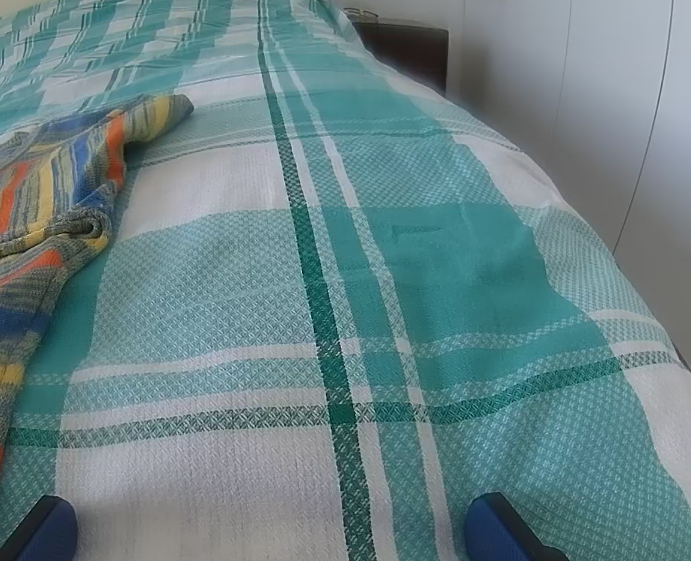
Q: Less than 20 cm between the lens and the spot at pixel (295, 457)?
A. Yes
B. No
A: A
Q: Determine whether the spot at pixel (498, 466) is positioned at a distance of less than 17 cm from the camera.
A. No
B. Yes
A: B
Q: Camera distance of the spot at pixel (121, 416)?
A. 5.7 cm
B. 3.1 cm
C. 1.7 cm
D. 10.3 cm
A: D
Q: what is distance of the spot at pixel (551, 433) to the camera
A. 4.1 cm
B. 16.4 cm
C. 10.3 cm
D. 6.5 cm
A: C
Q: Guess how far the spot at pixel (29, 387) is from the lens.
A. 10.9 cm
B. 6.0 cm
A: A
